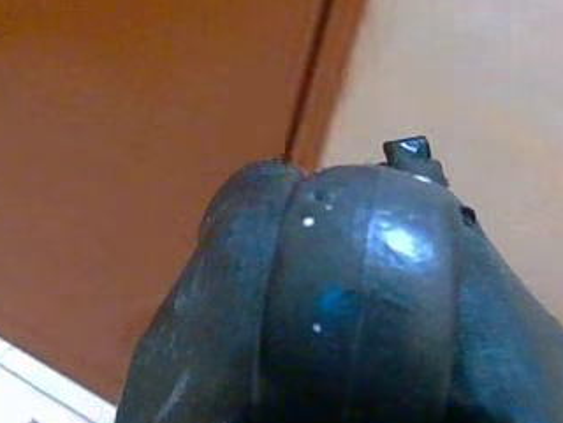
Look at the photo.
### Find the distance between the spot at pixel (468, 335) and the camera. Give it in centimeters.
6.2

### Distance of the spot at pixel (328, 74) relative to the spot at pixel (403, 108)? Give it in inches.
3.1

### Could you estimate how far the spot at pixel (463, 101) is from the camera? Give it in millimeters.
608

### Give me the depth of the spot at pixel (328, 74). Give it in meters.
0.664

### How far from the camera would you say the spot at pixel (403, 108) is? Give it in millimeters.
641

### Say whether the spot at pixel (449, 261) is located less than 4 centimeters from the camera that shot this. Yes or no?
no

